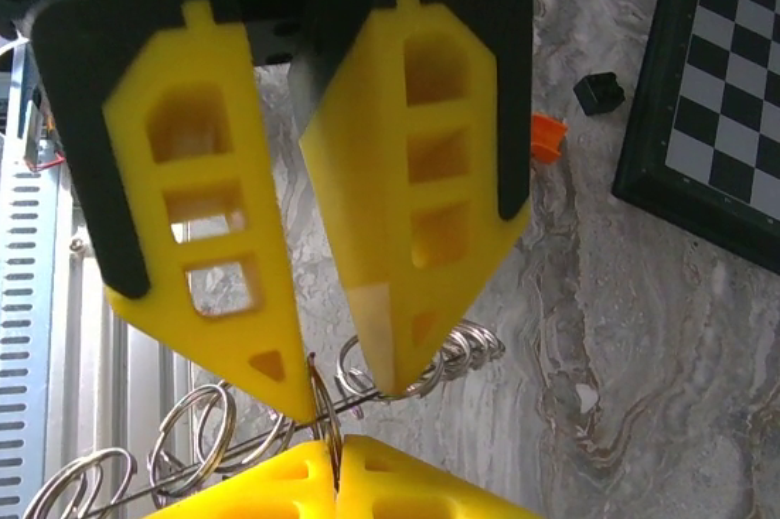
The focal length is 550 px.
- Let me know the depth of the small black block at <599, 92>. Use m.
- I'd estimate 0.501 m.
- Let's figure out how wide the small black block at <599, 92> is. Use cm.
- I'd put it at 3.6 cm.
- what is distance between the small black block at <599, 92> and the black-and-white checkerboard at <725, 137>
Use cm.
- 11.2 cm
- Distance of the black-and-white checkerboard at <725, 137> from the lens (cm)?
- I'd say 47.9 cm.
